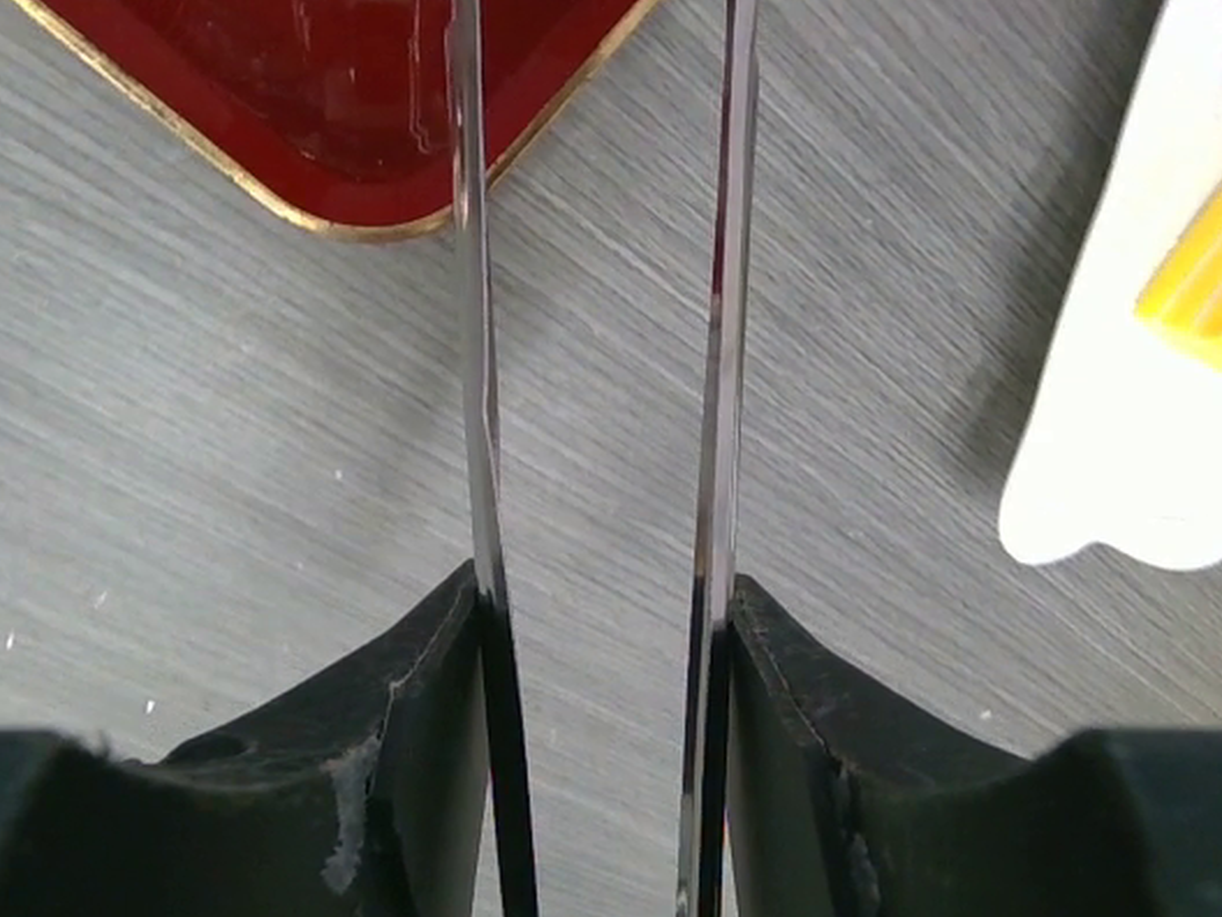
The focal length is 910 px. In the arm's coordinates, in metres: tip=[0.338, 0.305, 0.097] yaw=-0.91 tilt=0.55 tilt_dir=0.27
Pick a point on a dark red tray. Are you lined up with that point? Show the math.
Dark red tray: pixel (283, 45)
Spot straight below the gripper: (539, 438)
Gap right in the image ≈ -0.049 m
Gap up in the image ≈ 0.085 m
Image right, in the arm's axes = (cos(yaw), sin(yaw)) = (cos(-0.91), sin(-0.91)) = (0.614, -0.790)
Image up, in the arm's axes = (-sin(yaw), cos(yaw)) = (0.790, 0.614)
Move = gap right · image right + gap up · image up = -0.049 · (0.614, -0.790) + 0.085 · (0.790, 0.614) = (0.037, 0.091) m
New position = tip + move = (0.338, 0.305) + (0.037, 0.091) = (0.375, 0.396) m
Length of the move = √(0.037² + 0.091²) = 0.098 m
Lined up (within 0.02 m)? 0.098 ≥ 0.02, so no
